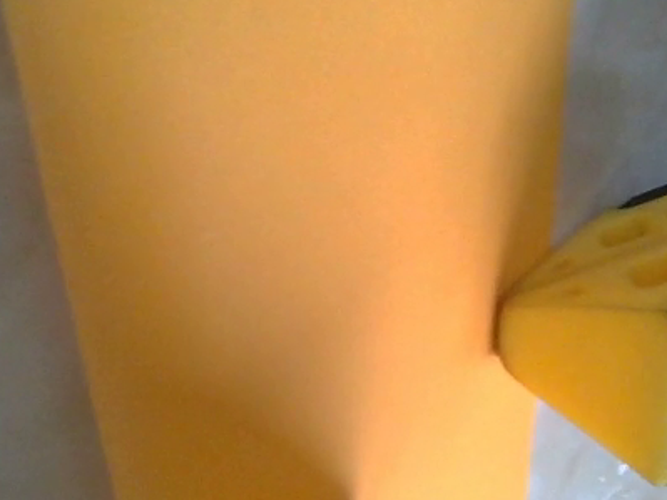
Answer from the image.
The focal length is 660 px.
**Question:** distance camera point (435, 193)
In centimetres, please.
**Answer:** 10.3 cm.

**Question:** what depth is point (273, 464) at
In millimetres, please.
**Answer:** 95 mm.

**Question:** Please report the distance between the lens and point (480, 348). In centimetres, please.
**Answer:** 12.3 cm.

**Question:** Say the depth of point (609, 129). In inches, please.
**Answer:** 5.3 in.

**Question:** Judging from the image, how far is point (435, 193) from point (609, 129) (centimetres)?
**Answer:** 5.3 cm.

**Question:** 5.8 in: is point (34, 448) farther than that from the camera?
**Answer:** Nope.

